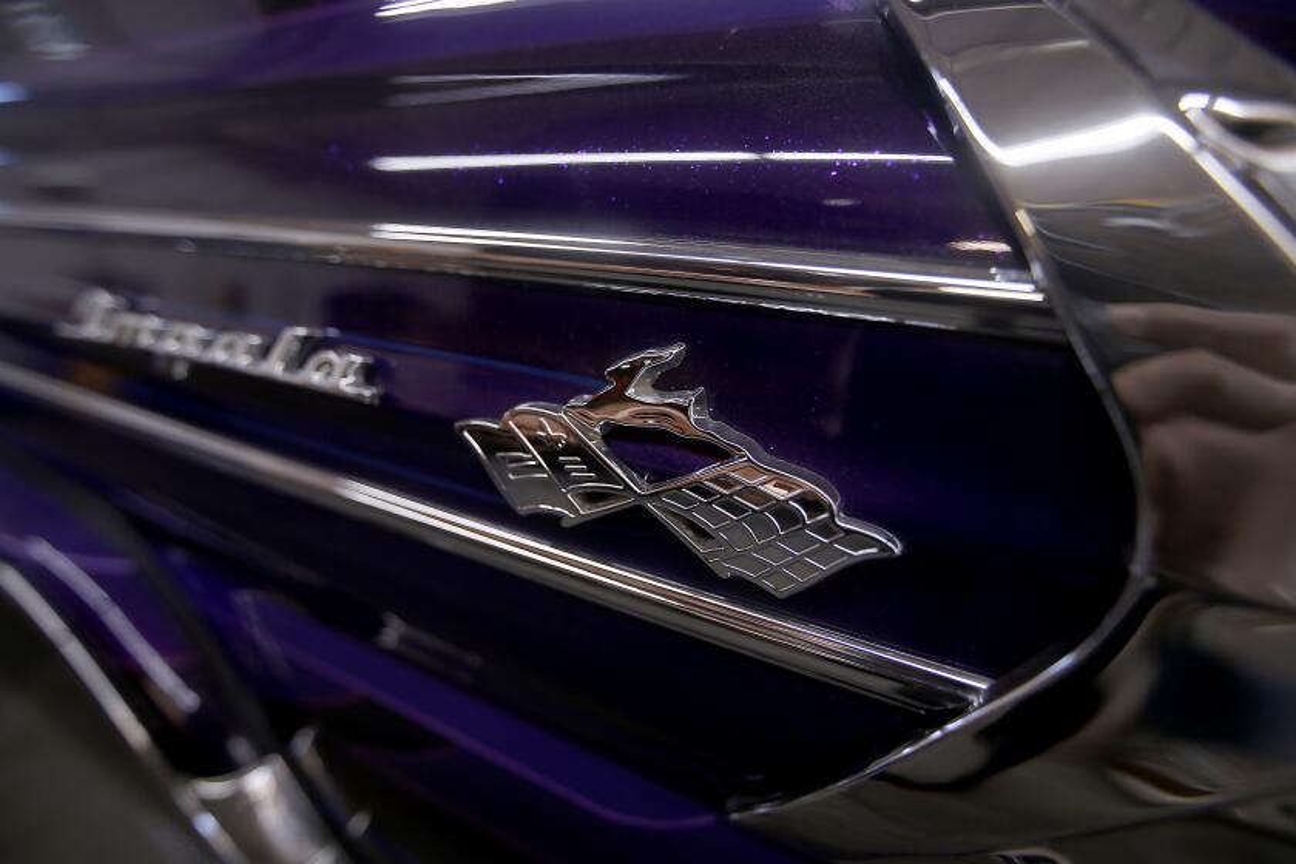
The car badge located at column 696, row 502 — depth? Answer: Close to 37.4 cm.
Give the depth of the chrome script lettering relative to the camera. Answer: The chrome script lettering sits about 50.7 cm away.
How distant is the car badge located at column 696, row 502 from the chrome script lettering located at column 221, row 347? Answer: Best guess: 22.7 cm.
